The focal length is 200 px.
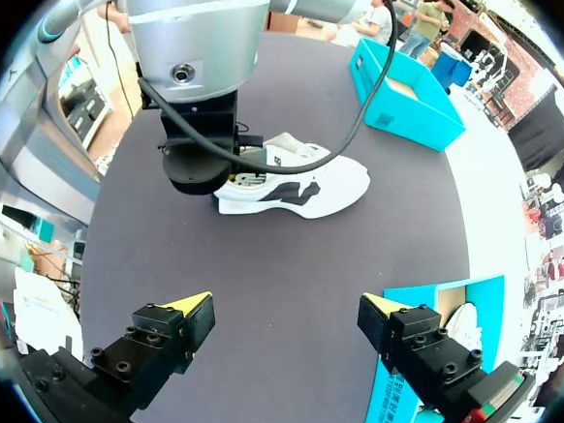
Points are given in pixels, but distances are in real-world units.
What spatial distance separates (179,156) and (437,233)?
21.21 inches

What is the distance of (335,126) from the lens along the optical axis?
46.2 centimetres

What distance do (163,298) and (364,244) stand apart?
1.265ft

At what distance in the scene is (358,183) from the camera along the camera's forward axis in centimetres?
34.5

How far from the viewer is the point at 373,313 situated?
90 mm

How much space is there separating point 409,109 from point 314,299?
48.8 centimetres

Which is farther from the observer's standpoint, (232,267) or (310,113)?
(310,113)

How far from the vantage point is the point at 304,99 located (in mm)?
487

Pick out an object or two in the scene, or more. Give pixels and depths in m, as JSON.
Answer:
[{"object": "shoe", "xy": [298, 188], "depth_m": 0.310}, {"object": "table", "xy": [284, 276], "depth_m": 0.330}]

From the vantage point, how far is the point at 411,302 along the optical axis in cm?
25.0

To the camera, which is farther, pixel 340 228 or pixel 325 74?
pixel 325 74

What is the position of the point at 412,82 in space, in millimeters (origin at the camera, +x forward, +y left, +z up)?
(599, -537, 553)

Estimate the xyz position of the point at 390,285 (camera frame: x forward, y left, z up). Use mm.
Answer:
(342, -212, -143)

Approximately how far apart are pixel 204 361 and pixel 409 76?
1089mm

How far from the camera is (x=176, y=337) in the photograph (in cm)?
6.3

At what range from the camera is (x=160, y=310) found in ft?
0.233

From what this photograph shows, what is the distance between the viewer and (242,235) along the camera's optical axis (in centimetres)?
34.6

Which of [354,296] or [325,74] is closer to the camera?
[354,296]
